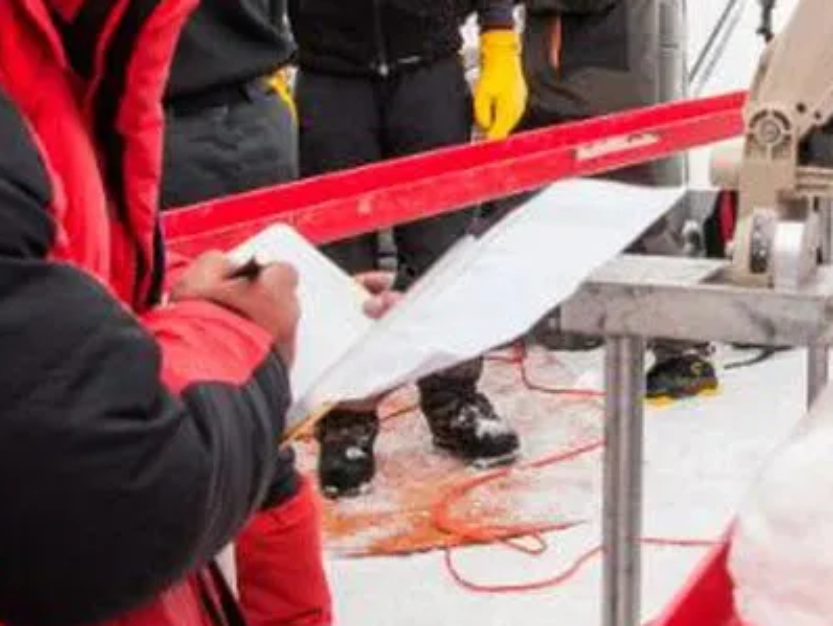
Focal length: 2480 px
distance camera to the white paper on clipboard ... 1.62 m.
